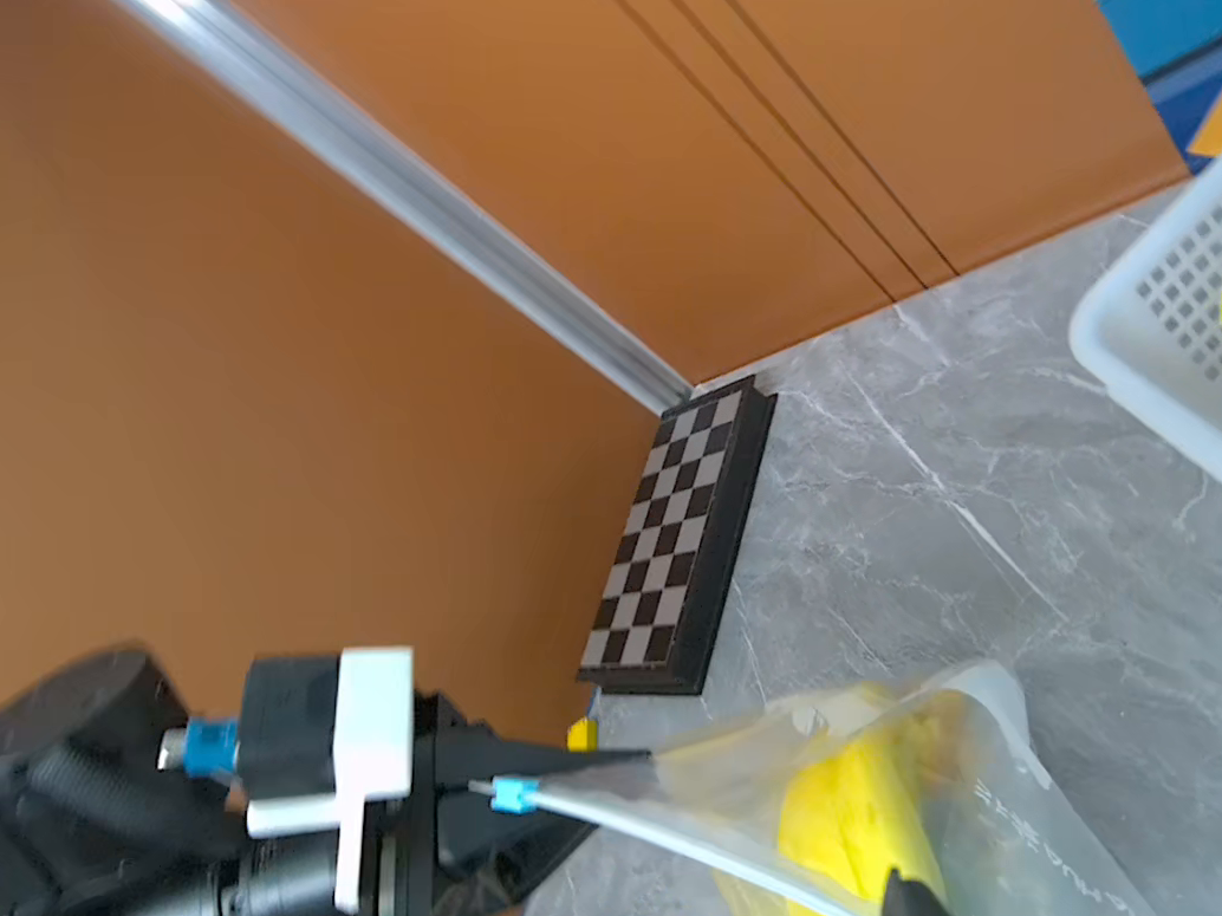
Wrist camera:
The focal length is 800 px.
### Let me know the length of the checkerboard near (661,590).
316 mm or so.

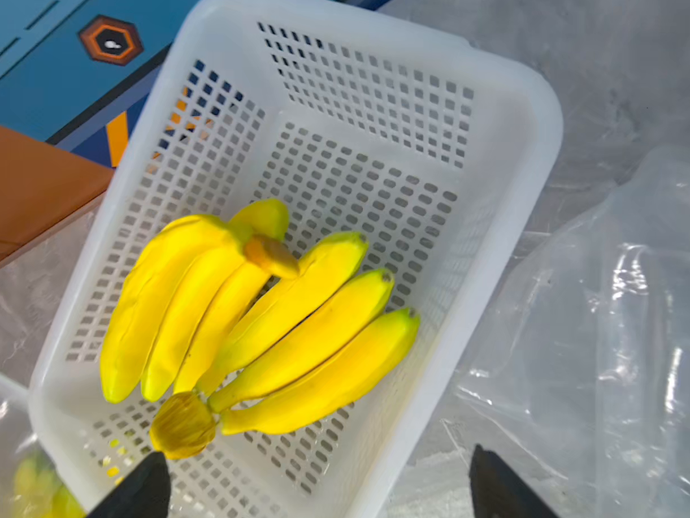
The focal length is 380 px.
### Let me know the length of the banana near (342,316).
133 mm or so.

